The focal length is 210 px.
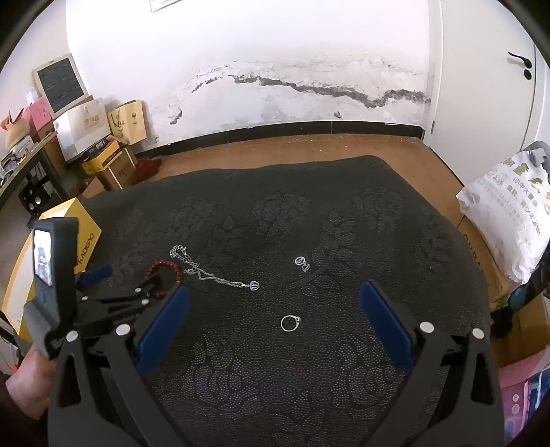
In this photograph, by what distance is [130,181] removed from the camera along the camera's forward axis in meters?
1.345

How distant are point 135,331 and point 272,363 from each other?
0.551 ft

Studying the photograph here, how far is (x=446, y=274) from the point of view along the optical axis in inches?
8.54

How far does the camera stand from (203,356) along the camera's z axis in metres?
0.195

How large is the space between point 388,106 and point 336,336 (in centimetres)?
167.5

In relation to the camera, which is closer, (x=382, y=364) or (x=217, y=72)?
(x=382, y=364)

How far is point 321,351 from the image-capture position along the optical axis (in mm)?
189

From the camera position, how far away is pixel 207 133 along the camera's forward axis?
149.8 centimetres

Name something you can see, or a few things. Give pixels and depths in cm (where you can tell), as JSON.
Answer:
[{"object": "earrings", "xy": [303, 263], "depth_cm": 26.6}, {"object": "ring", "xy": [289, 323]}, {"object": "bracelet", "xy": [164, 271]}, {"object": "white printed bag", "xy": [509, 213]}, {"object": "necklace", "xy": [254, 285]}]

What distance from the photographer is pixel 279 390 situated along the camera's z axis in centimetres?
16.5

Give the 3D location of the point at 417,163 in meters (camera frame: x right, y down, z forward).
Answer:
(0.961, -0.419, 1.153)

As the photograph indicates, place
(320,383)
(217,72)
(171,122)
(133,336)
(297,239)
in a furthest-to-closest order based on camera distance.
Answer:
(171,122) > (217,72) > (297,239) > (320,383) > (133,336)

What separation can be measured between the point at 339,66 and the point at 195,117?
113.0cm

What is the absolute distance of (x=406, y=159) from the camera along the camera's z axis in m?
1.194

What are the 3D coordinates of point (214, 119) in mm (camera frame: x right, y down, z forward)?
(-469, -805, 1408)

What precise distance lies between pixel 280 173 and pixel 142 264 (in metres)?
0.306

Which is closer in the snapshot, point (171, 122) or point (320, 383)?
point (320, 383)

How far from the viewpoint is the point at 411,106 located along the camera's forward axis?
1208mm
